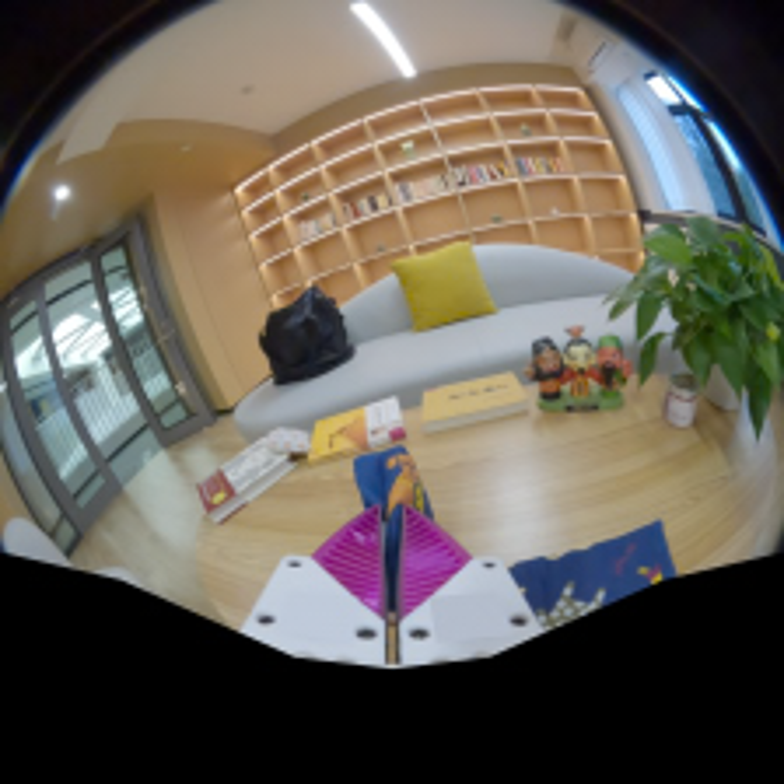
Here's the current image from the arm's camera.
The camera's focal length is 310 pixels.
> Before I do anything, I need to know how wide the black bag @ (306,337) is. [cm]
35.5 centimeters
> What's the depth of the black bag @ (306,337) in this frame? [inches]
46.5 inches
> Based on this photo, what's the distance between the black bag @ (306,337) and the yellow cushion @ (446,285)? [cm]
67.0 centimeters
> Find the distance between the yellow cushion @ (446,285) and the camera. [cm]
133.8 centimeters
